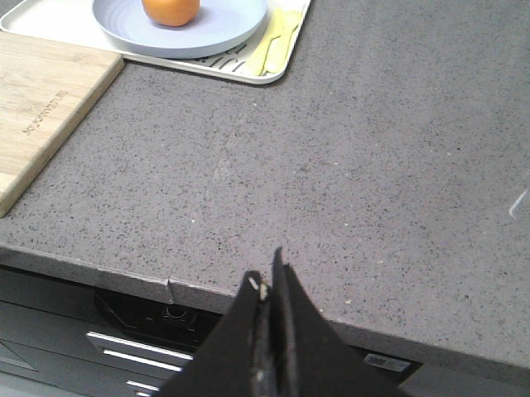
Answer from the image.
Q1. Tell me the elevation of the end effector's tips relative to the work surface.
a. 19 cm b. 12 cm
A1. a

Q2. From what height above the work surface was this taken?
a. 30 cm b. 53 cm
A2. a

